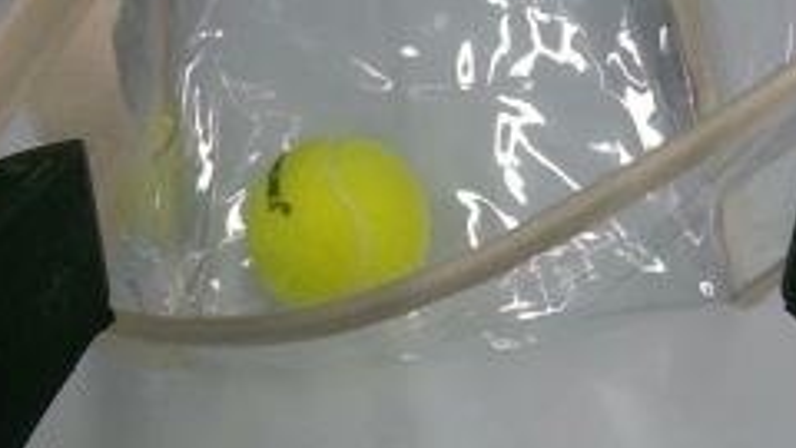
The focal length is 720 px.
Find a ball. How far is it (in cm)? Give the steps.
Location: (336, 220)
Edges: (245, 239), (422, 193)
Span in pixels = √((422 − 245)² + (239 − 193)²) = 183 px
Physical span ≈ 6.9 cm
Depth = focal length × physical span ÷ span in pixels = 720 × 6.9 ÷ 183 = 27.1 cm
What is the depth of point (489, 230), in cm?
31.4
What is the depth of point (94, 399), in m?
0.299
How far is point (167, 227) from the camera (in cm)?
31.3
